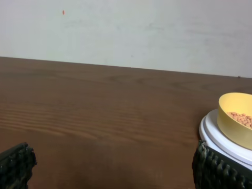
Question: How big is the sideways gap from the hand to the bowl located at [245, 131], and which way?
(A) right 7.7 inches
(B) left 7.7 inches
Answer: (A)

Question: Estimate how far from the lens the bowl located at [245, 131] is.
(A) 2.8 inches
(B) 10.0 inches
(C) 1.5 inches
(D) 5.3 inches
Answer: (B)

